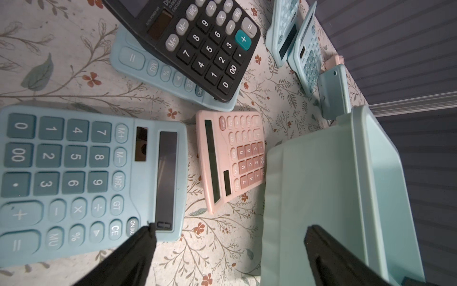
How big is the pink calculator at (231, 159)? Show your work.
Real span ≈ 11.7 cm
Edge pixels: (229, 112), (234, 197)
Span in the image = √((234 - 229)² + (197 - 112)²) = 85 px
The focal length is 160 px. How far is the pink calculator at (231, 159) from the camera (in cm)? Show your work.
Distance from the camera = focal length × real span / span in the image = 160 × 11.7 / 85 = 22.0 cm
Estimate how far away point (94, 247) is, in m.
0.152
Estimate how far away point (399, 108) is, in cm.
64.1
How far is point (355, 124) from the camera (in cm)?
16.6
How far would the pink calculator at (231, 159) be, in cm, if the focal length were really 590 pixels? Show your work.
Distance from the camera = focal length × real span / span in the image = 590 × 11.7 / 85 = 81.2 cm
